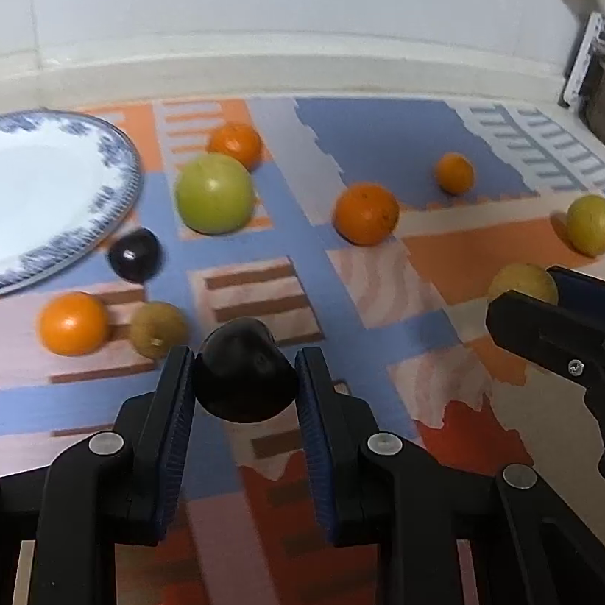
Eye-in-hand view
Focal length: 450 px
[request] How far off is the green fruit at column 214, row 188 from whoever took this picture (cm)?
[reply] 25.9 cm
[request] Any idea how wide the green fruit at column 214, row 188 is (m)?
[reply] 0.046 m
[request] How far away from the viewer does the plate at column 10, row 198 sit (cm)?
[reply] 29.0 cm
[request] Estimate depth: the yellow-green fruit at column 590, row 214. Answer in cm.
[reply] 27.6 cm
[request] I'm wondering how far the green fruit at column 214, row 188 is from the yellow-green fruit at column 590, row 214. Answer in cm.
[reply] 28.6 cm
